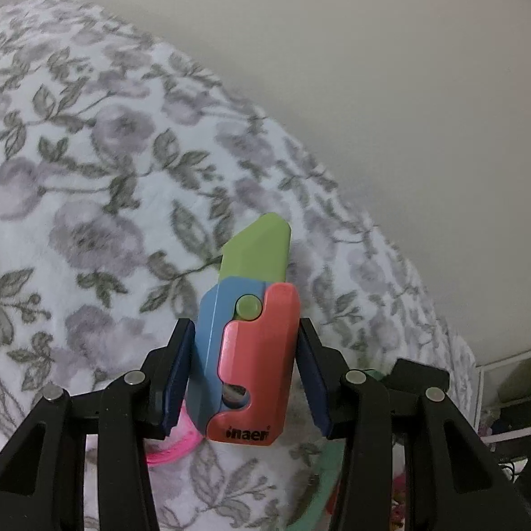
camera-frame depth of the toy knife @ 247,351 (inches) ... 3.9
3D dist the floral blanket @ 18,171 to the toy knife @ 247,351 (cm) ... 22.0
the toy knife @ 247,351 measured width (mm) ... 40
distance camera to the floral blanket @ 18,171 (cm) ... 16.2
